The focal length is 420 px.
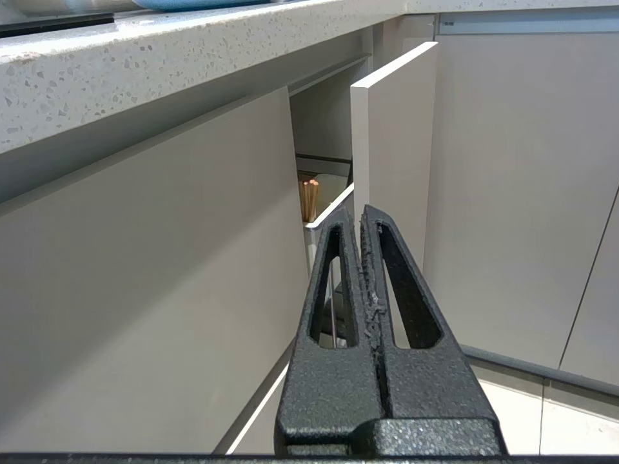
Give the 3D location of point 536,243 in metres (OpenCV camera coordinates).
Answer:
(0.430, 0.022, 0.777)

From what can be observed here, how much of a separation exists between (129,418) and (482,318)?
78.4 centimetres

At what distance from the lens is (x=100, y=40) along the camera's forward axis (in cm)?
28.0

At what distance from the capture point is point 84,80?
273 millimetres

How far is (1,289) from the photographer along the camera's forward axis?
25.6cm

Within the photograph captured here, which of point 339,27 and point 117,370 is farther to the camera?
point 339,27

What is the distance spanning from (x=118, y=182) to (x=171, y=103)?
9.2cm

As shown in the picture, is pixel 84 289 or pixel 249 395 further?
pixel 249 395

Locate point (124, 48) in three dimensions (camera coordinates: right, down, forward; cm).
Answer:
(-12.9, -12.7, 29.2)

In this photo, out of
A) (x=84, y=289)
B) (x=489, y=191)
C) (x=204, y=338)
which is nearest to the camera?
(x=84, y=289)

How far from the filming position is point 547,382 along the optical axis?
942 millimetres

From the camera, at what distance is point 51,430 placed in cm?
29.8

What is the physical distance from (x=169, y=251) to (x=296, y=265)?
0.747 ft

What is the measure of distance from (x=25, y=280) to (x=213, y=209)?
0.587 ft

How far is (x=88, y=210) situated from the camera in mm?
302

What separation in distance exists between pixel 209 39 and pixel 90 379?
0.953ft

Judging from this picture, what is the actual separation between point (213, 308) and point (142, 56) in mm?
250

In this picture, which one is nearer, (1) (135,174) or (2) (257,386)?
(1) (135,174)

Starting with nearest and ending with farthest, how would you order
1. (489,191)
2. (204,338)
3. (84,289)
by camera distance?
(84,289) < (204,338) < (489,191)

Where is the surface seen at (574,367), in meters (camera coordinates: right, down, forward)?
(0.567, 0.291, 0.867)

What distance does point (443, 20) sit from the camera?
66.3 centimetres

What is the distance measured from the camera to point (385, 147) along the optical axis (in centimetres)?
50.2

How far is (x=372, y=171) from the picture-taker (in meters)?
0.474
